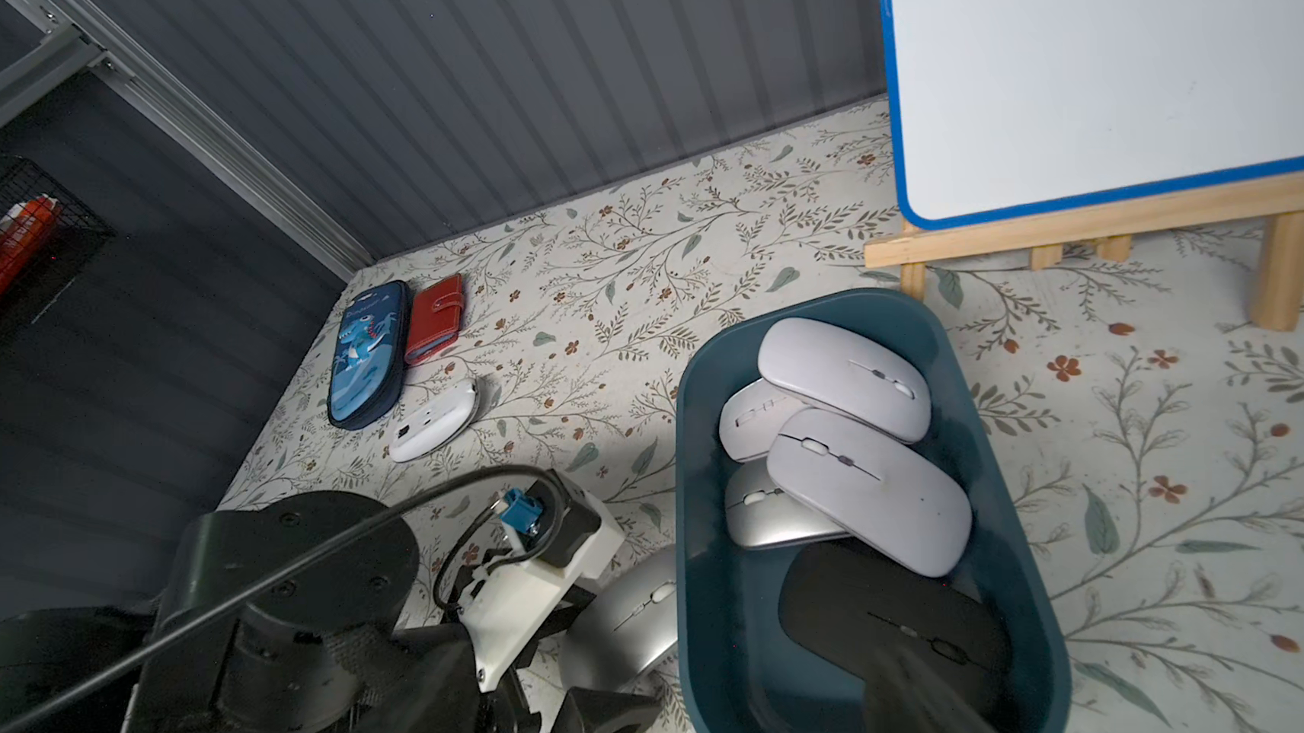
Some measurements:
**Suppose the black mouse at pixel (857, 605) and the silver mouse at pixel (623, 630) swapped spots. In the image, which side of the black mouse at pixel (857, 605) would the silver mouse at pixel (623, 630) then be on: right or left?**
Right.

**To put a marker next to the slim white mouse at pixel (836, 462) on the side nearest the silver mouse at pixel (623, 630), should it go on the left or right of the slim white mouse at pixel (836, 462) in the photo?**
Left.

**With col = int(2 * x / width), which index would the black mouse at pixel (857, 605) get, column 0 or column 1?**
Column 1.

